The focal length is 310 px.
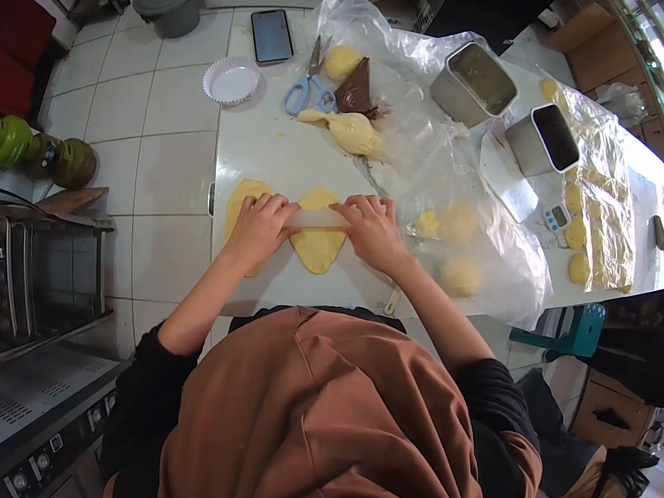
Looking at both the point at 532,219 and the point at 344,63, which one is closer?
the point at 344,63

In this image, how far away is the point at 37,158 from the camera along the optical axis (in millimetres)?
866

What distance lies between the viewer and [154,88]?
1.232 meters

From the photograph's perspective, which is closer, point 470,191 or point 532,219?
point 470,191

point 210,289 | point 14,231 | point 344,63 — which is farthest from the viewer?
point 14,231

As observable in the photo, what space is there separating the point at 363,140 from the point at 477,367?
377 mm

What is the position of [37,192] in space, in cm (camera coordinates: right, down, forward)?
(-166.4, -34.7, 110.2)

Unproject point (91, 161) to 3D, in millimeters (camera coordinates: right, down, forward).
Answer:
(-1137, -437, 1079)

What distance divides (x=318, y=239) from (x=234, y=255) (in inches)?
5.75

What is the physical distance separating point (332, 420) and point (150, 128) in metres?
1.542

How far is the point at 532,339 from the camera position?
1422mm

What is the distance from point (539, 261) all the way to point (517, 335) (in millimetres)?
1270

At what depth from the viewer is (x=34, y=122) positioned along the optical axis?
101.7 centimetres

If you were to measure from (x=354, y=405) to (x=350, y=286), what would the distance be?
1.082 feet

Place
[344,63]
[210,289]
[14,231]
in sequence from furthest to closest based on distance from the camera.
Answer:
1. [14,231]
2. [344,63]
3. [210,289]

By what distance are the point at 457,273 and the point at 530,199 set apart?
27.7 cm

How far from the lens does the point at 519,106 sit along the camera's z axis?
575mm

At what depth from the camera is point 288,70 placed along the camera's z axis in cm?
48.1

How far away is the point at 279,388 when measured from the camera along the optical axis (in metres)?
0.209

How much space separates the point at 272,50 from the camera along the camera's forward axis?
1.578 feet

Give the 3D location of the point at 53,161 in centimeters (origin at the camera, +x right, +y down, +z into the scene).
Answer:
(-121.1, -41.0, 88.4)

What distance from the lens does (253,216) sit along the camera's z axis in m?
0.421
